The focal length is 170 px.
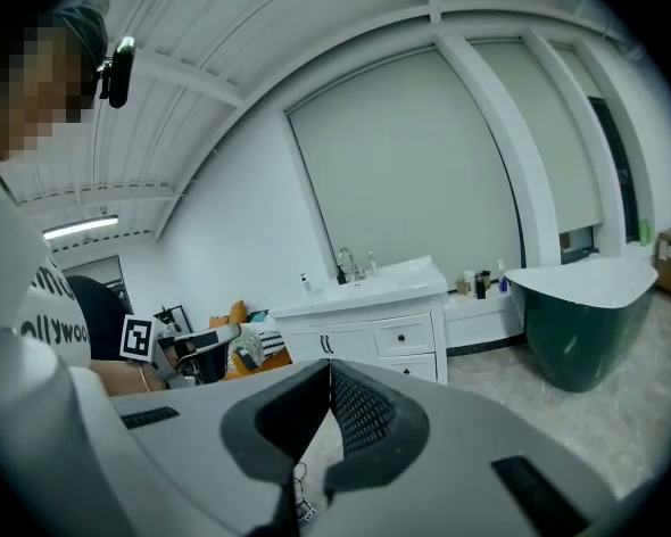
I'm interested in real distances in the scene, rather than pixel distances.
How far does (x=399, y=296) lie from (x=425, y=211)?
2.718 ft

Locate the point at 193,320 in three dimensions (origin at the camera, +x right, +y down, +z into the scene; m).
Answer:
(-2.849, 1.019, 2.781)

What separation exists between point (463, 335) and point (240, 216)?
2.290 metres

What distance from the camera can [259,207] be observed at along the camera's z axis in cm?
152.0

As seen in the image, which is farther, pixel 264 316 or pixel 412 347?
pixel 264 316

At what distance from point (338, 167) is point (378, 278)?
97.6 cm

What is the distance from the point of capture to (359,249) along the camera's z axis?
1.432m

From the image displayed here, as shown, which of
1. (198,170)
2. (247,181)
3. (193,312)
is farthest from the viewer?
(193,312)

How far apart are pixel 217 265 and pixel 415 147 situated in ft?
8.137

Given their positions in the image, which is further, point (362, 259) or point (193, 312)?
point (193, 312)

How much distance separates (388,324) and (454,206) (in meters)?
0.992

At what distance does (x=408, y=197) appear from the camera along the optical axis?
1190 millimetres

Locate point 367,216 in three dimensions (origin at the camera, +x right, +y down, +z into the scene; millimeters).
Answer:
(261, -418, 1345)

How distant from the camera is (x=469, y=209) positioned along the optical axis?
1.036m

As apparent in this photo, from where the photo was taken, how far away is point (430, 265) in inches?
38.08

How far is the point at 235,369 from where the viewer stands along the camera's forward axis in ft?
3.817

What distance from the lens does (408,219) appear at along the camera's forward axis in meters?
1.226

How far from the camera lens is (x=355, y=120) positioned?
1.180 meters

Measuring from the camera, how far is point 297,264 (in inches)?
58.25

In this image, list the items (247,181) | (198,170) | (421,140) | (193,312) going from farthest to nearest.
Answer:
1. (193,312)
2. (198,170)
3. (247,181)
4. (421,140)

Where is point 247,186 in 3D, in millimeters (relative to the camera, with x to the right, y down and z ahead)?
(-887, -841, 1539)

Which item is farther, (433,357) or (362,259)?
(362,259)

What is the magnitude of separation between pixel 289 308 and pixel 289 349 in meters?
0.346
